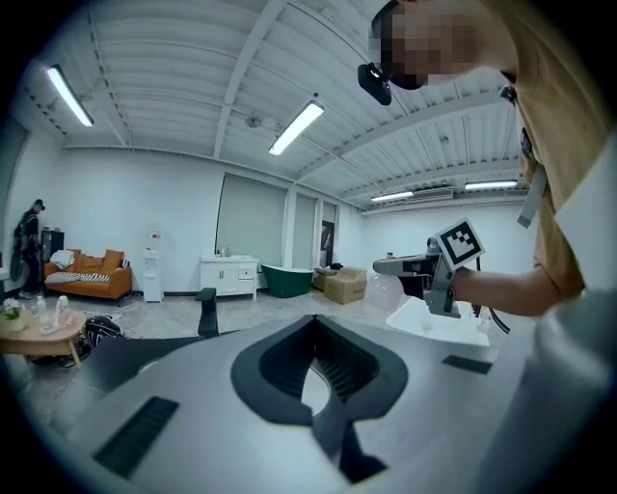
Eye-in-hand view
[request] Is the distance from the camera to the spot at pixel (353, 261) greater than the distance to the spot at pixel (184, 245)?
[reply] Yes
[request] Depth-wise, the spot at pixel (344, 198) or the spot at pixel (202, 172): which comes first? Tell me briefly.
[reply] Should be the spot at pixel (202, 172).
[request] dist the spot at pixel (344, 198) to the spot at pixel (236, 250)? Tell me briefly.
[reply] Roughly 11.0 feet.
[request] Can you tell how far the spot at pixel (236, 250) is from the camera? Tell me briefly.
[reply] Depth: 9.6 feet.
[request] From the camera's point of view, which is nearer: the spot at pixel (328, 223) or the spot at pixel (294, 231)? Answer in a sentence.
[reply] That's the spot at pixel (294, 231).
